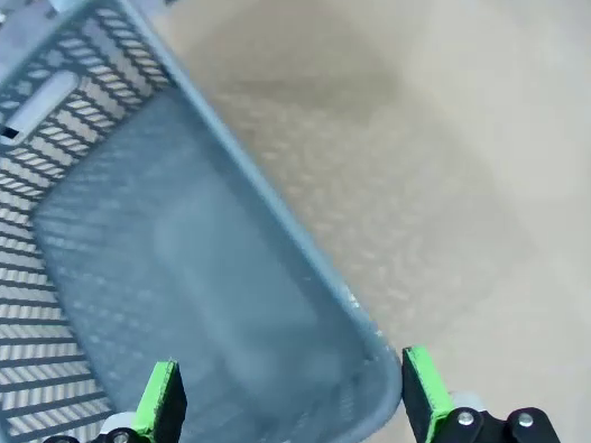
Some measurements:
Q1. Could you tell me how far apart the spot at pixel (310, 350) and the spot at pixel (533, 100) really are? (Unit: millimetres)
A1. Roughly 264 mm

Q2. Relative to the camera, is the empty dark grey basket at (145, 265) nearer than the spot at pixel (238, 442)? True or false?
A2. False

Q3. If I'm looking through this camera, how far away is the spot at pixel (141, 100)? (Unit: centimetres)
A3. Roughly 32.8 cm

